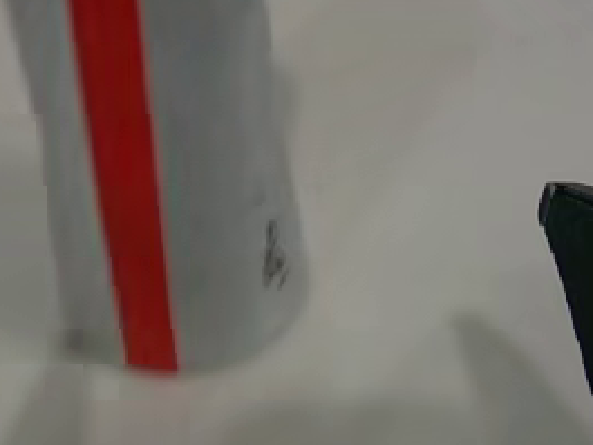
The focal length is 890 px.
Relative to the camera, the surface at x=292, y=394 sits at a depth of 6.8 inches.
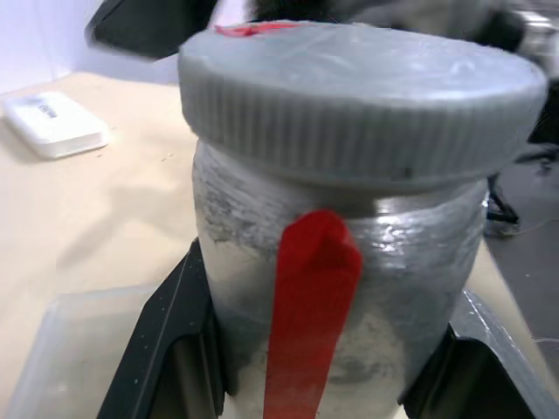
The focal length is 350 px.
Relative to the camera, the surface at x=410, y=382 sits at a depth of 2.5 inches.
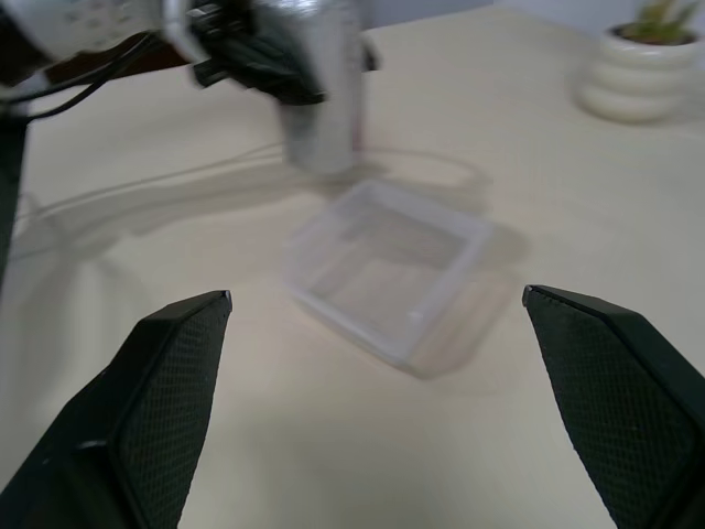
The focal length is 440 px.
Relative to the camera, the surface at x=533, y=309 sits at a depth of 3.9 inches.
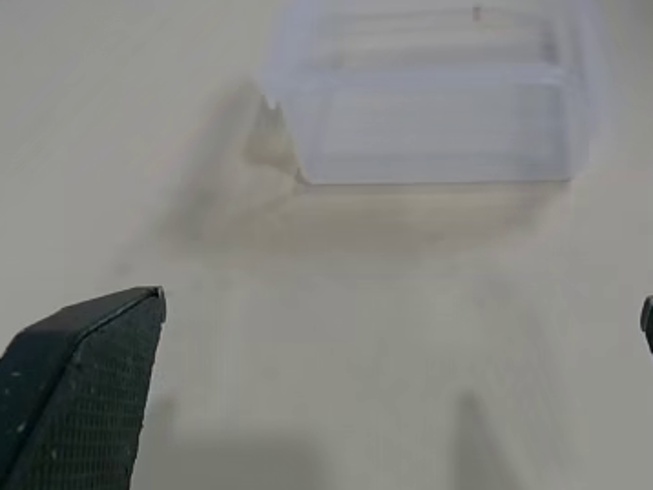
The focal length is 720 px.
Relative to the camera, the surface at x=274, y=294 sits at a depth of 9.1 inches.
